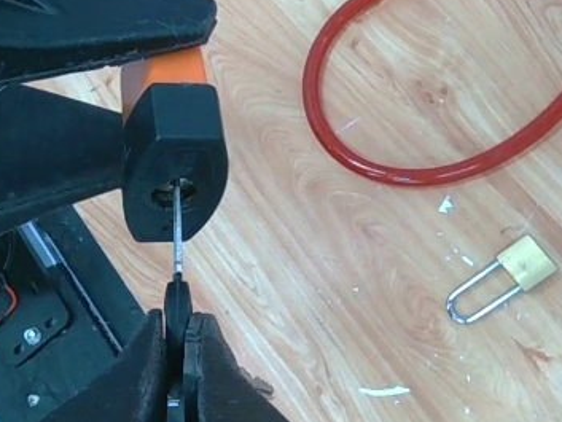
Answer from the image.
**If I drew a straight line from point (300, 190) to point (336, 3), how long would it be, in cm?**
15.2

**the depth at point (83, 34), in cm?**
14.3

**Which one is more in the foreground, point (336, 3) or point (430, 360)?**
point (430, 360)

**Less than 30 centimeters from the camera: is that where point (300, 190) is?**
No.

**How far is point (421, 140) to point (430, 360), in cm?**
15.7

**Determine whether point (507, 64) is located at a distance greater than 120 centimeters from the camera.**
No.

